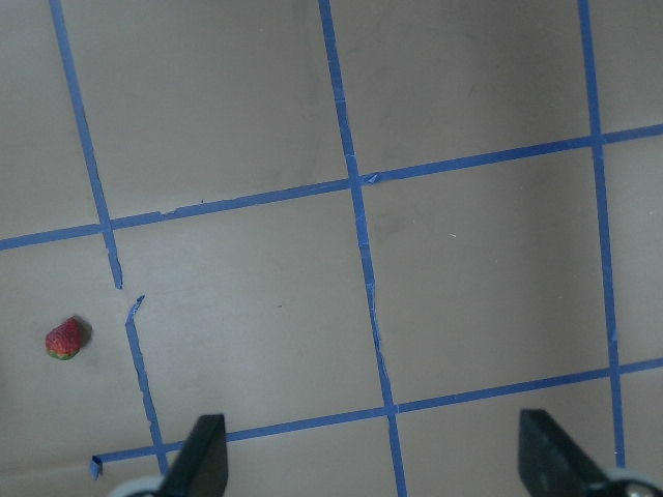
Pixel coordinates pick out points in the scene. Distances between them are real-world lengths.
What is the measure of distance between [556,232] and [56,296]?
1.624 feet

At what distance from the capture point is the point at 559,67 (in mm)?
448

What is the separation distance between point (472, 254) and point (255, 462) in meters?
0.309

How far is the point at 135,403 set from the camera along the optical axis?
19.19 inches

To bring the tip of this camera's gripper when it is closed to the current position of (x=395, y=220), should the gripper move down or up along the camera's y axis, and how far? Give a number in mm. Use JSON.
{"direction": "up", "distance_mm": 87}

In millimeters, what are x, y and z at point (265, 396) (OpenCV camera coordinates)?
(-68, 149, 489)

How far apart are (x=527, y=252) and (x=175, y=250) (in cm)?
34.5

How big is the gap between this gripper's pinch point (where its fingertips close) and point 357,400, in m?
0.346

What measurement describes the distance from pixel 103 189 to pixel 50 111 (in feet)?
0.280

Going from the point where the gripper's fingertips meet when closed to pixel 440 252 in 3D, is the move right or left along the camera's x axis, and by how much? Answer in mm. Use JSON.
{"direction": "right", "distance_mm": 93}

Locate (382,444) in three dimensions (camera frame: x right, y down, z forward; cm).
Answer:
(5.2, 20.3, 50.1)

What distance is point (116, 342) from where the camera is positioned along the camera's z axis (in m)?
0.478

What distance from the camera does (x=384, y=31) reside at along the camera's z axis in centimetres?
44.0

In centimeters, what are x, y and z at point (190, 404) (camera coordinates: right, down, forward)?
(-14.5, 15.7, 48.9)

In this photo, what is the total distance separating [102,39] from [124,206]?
0.152m

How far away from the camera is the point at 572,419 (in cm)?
50.0

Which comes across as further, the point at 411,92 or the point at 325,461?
the point at 325,461

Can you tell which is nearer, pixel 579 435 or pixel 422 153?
pixel 422 153

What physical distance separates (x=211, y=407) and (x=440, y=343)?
0.793 ft

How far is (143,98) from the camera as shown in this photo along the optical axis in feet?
1.461

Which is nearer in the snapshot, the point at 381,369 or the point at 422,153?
the point at 422,153

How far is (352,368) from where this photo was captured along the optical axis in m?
0.487

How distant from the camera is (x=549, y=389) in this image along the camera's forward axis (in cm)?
49.5

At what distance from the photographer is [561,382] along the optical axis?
0.494 metres

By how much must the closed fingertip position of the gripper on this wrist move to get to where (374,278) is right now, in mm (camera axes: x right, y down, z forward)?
(29, -30, 314)
